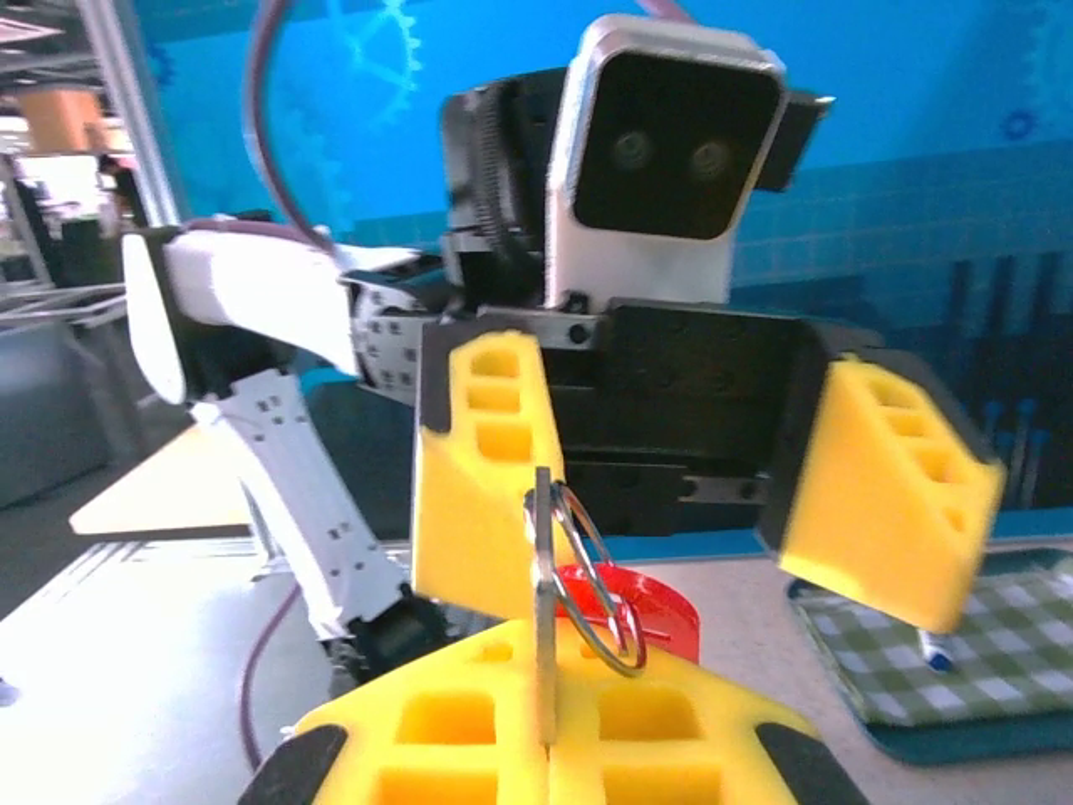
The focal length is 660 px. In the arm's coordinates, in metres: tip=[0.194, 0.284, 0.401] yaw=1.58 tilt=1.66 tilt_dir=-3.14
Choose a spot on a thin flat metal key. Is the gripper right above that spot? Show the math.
Thin flat metal key: at (545, 626)
Spot straight below the gripper: below the picture
Gap right in the picture ~ 0.001 m
Gap up in the picture ~ -0.019 m, ignoring height (the point only appears above the landing spot because of the viewpoint)
Picture right, in the arm's axes = (cos(yaw), sin(yaw)) = (cos(1.58), sin(1.58)) = (-0.009, 1.000)
Picture up, in the arm's axes = (-sin(yaw), cos(yaw)) = (-1.000, -0.009)
Move = gap right * picture right + gap up * picture up = 0.001 * (-0.009, 1.000) + (-0.019) * (-1.000, -0.009) = (0.019, 0.001) m
New position = tip + move = (0.194, 0.284) + (0.019, 0.001) = (0.213, 0.285) m
Length of the move = sqrt(0.019**2 + 0.001**2) = 0.019 m
Lined up (within 0.02 m)? 0.019 < 0.02, so yes
